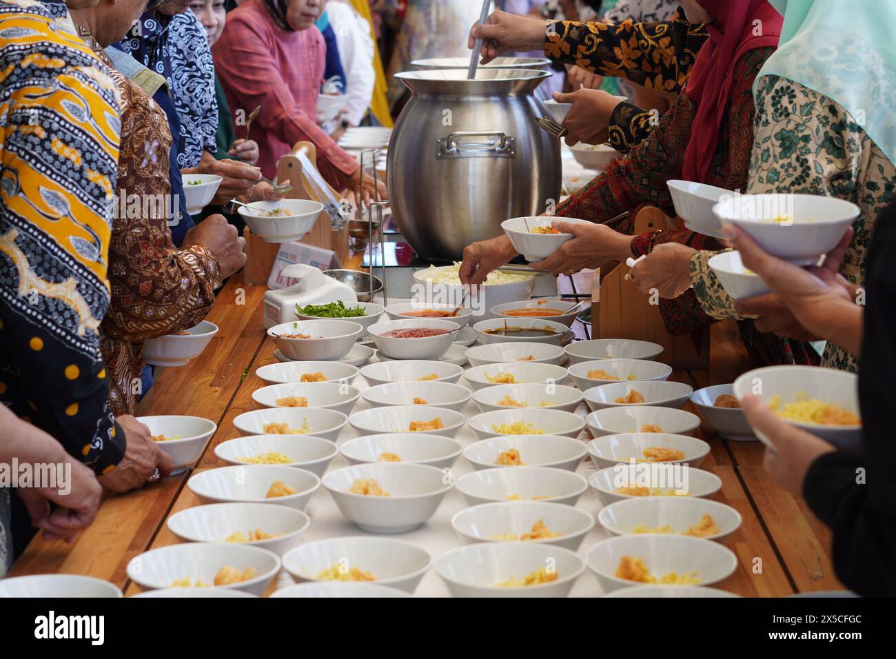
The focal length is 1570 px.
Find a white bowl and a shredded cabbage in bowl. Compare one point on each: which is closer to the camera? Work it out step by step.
White bowl: pixel (202, 566), depth ≈ 185.2 cm
Shredded cabbage in bowl: pixel (455, 280), depth ≈ 274.3 cm
Compare the depths: 185.2 < 274.3
Answer: white bowl
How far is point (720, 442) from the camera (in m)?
2.21
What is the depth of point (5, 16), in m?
1.97
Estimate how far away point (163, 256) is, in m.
2.19
